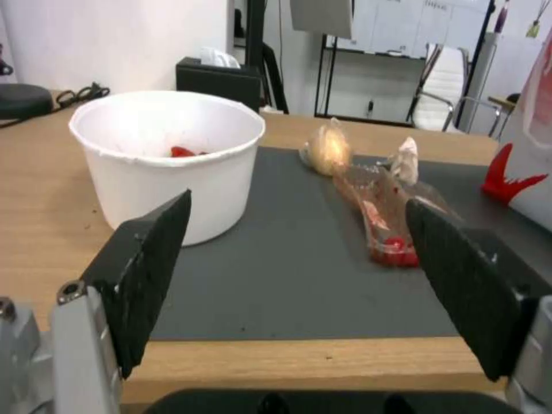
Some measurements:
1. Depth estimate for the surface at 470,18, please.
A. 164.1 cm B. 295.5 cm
B. 295.5 cm
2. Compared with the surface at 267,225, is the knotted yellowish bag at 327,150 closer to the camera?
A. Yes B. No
B. No
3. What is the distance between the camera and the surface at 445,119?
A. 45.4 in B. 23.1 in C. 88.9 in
C. 88.9 in
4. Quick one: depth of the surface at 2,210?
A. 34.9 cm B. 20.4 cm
A. 34.9 cm
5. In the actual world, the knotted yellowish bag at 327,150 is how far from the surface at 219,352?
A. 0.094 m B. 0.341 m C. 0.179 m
B. 0.341 m
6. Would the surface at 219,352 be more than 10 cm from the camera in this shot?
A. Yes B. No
A. Yes
